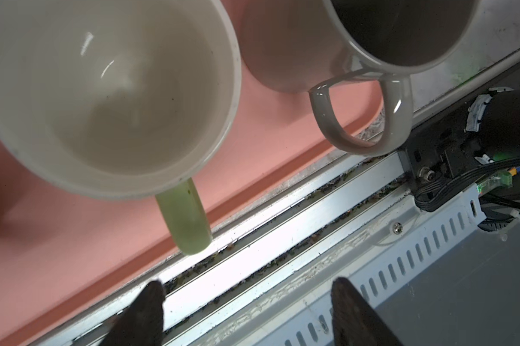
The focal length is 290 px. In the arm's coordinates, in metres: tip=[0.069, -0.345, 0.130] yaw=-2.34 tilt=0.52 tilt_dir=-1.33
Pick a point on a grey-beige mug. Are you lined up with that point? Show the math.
Grey-beige mug: at (335, 16)
Where the gripper would land: (194, 205)
Offset right in the picture ≈ 0.036 m
Offset up in the picture ≈ 0.091 m
Picture right, in the arm's axes = (cos(yaw), sin(yaw)) = (cos(-2.34), sin(-2.34)) = (-0.696, -0.718)
Picture up, in the arm's axes = (-sin(yaw), cos(yaw)) = (0.718, -0.696)
Move = offset right * picture right + offset up * picture up = 0.036 * (-0.696, -0.718) + 0.091 * (0.718, -0.696) = (0.040, -0.089) m
New position = tip + move = (0.069, -0.345) + (0.040, -0.089) = (0.109, -0.434) m
Distance to move = sqrt(0.040^2 + (-0.089)^2) = 0.098 m
Lined up (within 0.02 m)? 0.098 >= 0.02, so no
